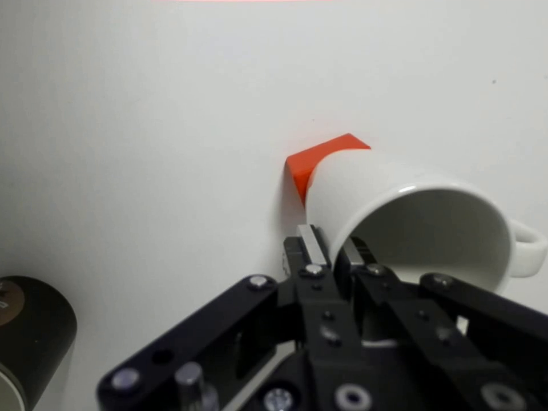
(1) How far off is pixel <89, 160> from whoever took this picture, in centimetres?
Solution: 28.0 cm.
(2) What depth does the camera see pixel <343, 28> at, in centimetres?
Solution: 26.2 cm.
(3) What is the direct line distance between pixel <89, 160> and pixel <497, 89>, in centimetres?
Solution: 29.5 cm.
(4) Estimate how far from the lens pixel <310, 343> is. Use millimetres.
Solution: 87 mm.
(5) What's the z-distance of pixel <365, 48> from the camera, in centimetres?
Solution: 26.8 cm.
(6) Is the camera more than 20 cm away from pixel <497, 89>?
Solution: Yes.
